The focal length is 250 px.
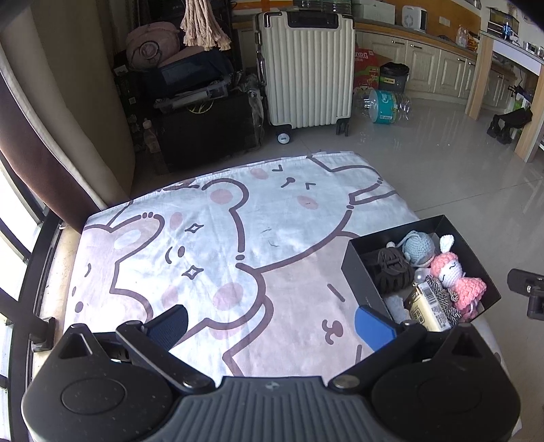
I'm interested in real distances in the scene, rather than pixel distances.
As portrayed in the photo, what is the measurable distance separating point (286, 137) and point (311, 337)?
33.11 inches

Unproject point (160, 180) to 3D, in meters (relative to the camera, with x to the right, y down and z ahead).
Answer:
(-0.408, -0.252, 0.848)

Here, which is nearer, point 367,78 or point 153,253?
point 153,253

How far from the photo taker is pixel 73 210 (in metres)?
0.480

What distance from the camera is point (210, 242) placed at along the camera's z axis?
44.1cm

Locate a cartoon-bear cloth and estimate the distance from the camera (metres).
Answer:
[218,245], 0.437 metres

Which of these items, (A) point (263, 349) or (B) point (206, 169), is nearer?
(A) point (263, 349)

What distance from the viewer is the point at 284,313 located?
1.149ft

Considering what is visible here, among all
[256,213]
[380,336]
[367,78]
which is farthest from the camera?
[367,78]

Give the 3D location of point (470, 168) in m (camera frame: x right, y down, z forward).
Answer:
(0.915, -0.371, 0.852)

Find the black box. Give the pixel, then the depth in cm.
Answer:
(360, 272), 31.6 cm

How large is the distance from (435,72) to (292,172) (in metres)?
1.745

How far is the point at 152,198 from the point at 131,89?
722mm

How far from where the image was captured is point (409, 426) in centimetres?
3.9

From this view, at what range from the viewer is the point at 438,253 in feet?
1.212

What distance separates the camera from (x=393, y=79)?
1.039 meters

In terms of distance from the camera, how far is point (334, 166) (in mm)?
557

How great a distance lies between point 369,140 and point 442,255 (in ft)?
2.661

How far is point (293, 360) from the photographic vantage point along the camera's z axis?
30.7 centimetres
